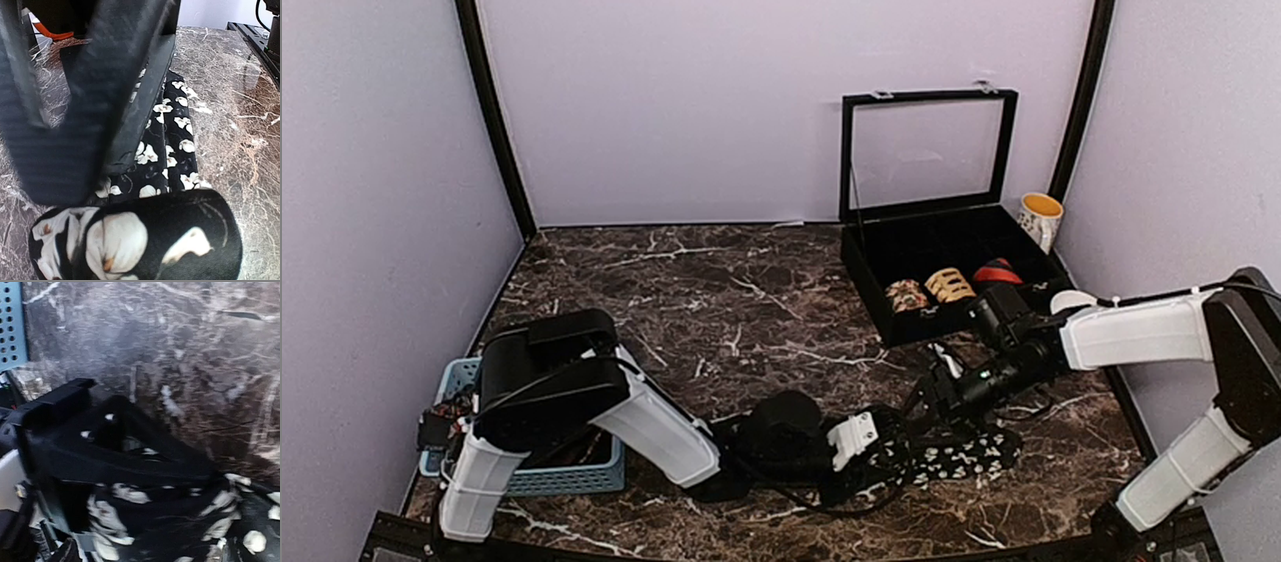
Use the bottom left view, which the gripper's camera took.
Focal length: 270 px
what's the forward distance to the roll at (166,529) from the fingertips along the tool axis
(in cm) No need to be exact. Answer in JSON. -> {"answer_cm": 1}
